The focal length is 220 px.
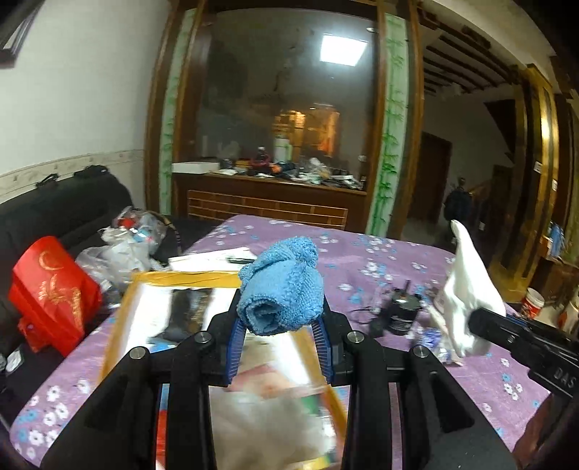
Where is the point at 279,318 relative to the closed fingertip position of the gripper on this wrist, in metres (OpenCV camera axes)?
(0.001, -0.002, -0.044)

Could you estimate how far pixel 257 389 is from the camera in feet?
0.598

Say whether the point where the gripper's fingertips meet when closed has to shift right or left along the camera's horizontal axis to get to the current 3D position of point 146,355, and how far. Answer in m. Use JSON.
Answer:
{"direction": "left", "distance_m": 0.049}

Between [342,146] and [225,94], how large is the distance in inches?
32.95

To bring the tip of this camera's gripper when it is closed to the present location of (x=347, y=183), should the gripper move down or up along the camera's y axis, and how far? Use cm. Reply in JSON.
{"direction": "up", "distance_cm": 34.5}

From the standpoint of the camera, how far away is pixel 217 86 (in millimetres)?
1219

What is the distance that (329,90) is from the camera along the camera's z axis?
1137 millimetres

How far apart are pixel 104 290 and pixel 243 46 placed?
161.8 centimetres

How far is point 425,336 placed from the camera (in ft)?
0.827

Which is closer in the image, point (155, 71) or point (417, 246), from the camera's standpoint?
point (417, 246)

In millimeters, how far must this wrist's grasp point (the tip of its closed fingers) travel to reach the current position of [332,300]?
286

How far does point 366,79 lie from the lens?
1.076 metres

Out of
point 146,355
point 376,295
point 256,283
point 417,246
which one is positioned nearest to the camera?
point 146,355

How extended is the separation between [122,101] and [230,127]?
2.857ft

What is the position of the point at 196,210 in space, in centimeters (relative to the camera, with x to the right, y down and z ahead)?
(-52.0, -16.5, 135.3)

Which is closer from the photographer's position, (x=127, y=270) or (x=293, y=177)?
(x=127, y=270)

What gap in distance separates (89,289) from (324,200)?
1.168 m

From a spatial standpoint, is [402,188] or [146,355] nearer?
[146,355]

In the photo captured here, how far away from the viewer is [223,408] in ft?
0.459

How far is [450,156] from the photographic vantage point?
11.580 ft

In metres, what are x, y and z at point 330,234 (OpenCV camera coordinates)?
(0.165, -0.006, 0.687)

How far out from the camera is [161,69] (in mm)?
1070

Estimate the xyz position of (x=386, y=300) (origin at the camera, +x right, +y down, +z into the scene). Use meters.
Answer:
(0.201, 0.120, 0.368)

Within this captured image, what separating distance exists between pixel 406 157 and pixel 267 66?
105.8 cm

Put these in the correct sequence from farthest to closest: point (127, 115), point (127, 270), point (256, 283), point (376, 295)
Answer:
point (127, 115) > point (127, 270) > point (376, 295) > point (256, 283)

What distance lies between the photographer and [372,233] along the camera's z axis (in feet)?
4.718

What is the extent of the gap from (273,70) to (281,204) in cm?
88.3
